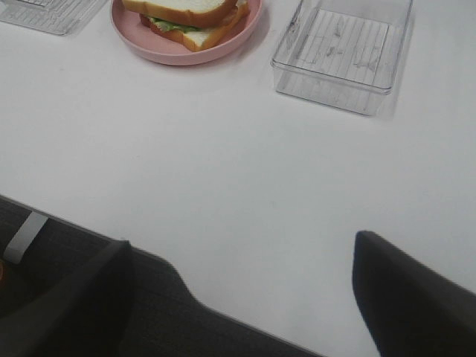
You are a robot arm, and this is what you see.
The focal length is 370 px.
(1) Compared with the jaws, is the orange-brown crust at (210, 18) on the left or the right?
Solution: My answer: left.
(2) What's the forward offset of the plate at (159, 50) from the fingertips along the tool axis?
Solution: It's 16.2 in.
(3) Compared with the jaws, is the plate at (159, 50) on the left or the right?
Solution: Left.
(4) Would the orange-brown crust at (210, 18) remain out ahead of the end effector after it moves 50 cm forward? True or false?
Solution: false
